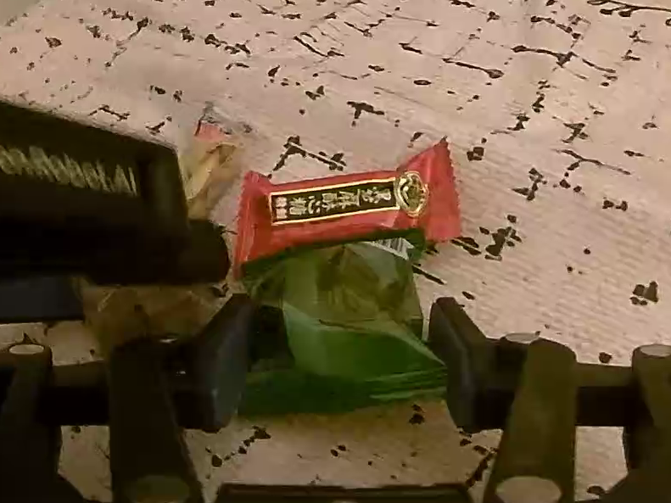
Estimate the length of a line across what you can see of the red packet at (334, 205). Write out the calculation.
Physical size ≈ 6.6 cm
Edge pixels: (238, 219), (456, 188)
Size in the image = sqrt((456 - 238)^2 + (219 - 188)^2) = 220 px
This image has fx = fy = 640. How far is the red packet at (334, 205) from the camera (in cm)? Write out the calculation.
Depth = focal length * physical size / size in the image = 640 * 6.6 / 220 = 19.2 cm
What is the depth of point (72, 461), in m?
0.136
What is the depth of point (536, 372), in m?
0.083
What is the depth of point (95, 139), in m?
0.095
